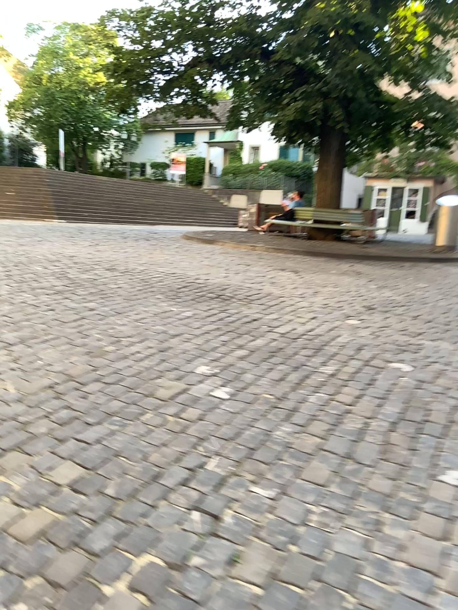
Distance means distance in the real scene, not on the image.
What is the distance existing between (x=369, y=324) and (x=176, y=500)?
3.22m

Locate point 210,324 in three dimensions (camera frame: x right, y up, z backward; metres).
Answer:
(-0.16, -0.22, -4.37)

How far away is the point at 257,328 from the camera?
172 inches

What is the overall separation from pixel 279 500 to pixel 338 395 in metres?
1.20

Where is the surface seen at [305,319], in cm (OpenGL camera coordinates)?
(73, -20, -477)

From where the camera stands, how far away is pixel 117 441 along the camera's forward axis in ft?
7.79

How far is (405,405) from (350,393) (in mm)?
328

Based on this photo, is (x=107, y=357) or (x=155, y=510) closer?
(x=155, y=510)

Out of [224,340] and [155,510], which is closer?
[155,510]

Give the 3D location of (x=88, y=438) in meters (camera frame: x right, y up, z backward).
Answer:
(-0.65, -0.65, -2.37)

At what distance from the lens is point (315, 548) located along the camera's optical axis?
179 cm

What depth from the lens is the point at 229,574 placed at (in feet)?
5.41

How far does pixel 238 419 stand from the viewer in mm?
2709

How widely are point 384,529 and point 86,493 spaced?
1149mm

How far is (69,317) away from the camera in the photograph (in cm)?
423

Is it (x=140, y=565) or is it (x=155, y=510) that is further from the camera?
(x=155, y=510)

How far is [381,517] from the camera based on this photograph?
1994 millimetres

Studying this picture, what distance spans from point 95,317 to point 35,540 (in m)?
2.69

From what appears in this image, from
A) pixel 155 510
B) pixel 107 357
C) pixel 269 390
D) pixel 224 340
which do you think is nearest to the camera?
pixel 155 510

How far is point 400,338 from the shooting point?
4406 mm

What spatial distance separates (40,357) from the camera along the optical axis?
130 inches

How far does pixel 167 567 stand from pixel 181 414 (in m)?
1.08

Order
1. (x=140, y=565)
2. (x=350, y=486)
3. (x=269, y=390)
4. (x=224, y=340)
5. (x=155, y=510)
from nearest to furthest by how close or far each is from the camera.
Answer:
1. (x=140, y=565)
2. (x=155, y=510)
3. (x=350, y=486)
4. (x=269, y=390)
5. (x=224, y=340)
